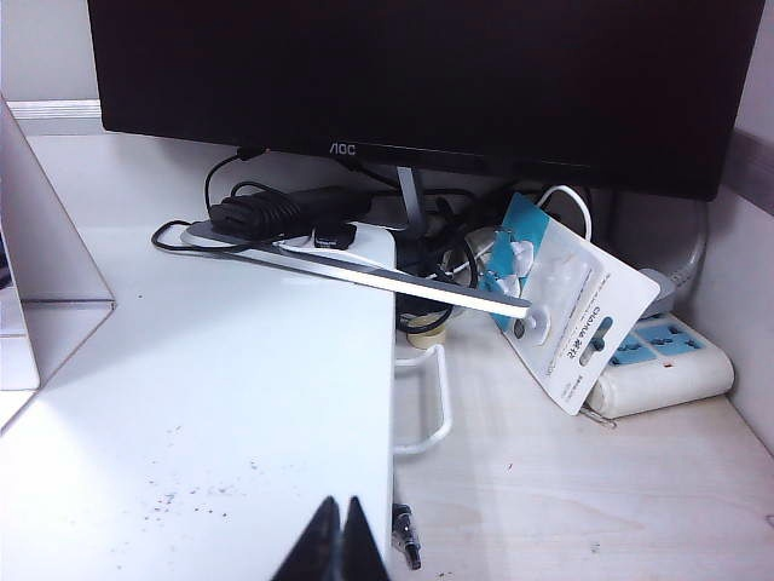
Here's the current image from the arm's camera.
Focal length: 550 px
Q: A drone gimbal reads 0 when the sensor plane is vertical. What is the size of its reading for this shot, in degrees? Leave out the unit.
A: 27
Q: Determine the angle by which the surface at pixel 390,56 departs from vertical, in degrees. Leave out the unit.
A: 2
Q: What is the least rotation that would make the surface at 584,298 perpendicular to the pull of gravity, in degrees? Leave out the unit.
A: 67
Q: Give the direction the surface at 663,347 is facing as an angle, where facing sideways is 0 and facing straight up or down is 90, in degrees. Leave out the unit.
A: 89
